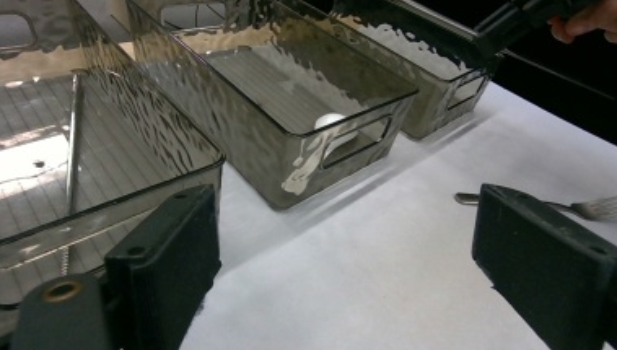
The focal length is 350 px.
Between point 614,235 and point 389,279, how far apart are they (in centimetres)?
25.6

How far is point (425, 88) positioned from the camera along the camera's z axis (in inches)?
14.06

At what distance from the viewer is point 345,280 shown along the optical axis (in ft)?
0.808

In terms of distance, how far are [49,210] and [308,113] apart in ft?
0.809

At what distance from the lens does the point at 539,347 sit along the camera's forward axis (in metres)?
0.234

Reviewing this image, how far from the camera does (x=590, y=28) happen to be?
10.69 inches

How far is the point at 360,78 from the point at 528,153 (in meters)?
0.233

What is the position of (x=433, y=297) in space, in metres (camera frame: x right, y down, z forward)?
(0.090, 0.088, 0.248)

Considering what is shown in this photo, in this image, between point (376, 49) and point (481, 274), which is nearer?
point (481, 274)

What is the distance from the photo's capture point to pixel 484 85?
0.436 metres

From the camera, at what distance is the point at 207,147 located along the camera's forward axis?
0.215 m

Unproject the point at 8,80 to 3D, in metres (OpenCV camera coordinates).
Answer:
(-0.274, -0.086, 0.331)

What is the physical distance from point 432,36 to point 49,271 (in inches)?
19.37

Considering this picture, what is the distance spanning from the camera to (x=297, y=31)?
404 mm

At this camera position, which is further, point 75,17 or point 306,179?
point 75,17

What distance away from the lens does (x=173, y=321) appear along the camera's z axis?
72 millimetres

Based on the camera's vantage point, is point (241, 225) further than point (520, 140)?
No

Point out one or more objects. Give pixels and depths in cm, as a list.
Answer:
- fork [575, 205]: 34.9 cm
